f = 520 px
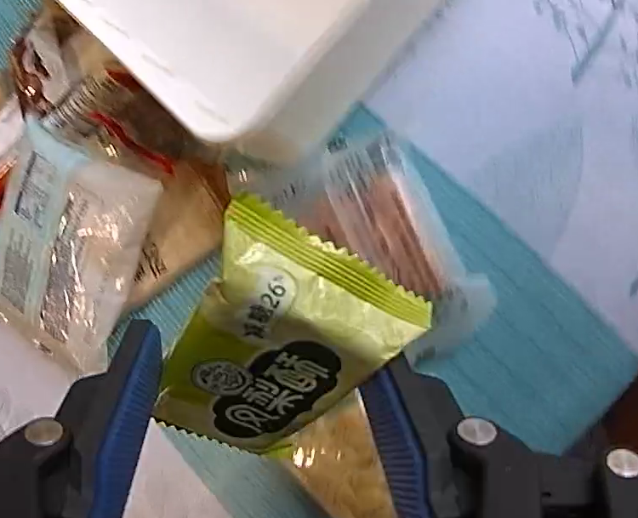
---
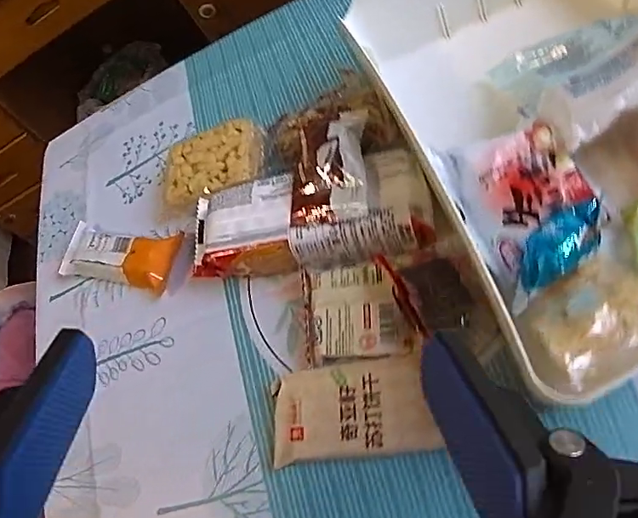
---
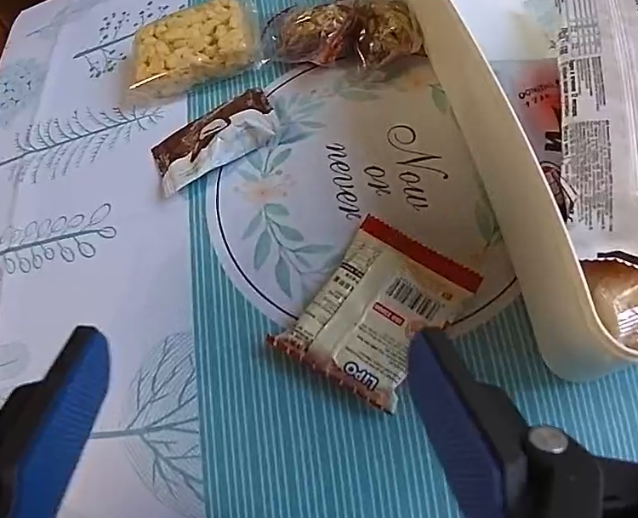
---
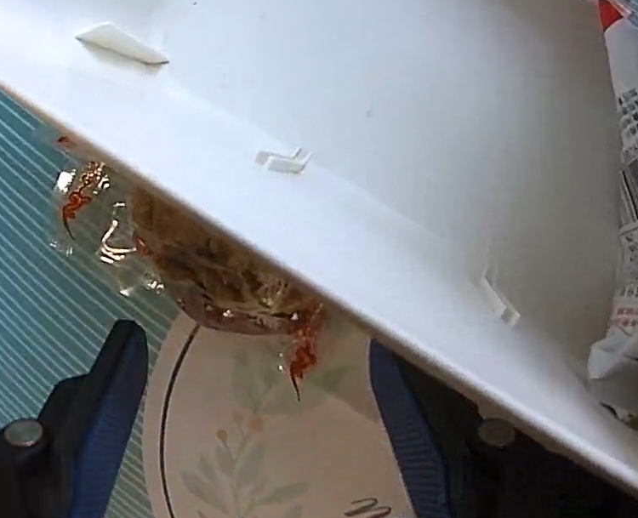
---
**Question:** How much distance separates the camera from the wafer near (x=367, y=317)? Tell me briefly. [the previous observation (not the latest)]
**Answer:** Approximately 9.7 inches.

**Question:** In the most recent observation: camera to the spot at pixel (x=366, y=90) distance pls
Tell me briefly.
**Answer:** Around 5.2 inches.

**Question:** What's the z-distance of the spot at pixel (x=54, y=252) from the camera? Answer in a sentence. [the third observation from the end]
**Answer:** It's about 18.6 inches away.

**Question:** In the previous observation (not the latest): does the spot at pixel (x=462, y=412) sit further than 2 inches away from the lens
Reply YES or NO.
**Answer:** YES

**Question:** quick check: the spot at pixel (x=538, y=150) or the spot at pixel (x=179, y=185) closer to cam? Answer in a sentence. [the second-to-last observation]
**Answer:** The spot at pixel (x=538, y=150) is in front.

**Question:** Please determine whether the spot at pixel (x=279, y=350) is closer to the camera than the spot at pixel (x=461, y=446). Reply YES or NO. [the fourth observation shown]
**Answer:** NO

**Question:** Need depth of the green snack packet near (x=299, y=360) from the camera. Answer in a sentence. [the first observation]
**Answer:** The camera is 4.0 inches from the green snack packet near (x=299, y=360).

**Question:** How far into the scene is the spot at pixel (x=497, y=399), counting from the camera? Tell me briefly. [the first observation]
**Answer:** Approximately 10.0 inches.

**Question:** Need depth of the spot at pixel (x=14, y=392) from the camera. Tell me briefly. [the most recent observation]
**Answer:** Looks like 6.5 inches.

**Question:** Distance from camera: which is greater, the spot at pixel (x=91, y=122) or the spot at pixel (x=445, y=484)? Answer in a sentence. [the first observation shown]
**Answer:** I think the spot at pixel (x=91, y=122).

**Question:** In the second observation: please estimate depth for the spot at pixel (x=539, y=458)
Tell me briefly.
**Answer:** Approximately 3.0 inches.

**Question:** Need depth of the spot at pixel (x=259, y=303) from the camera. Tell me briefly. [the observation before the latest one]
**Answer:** Roughly 10.8 inches.

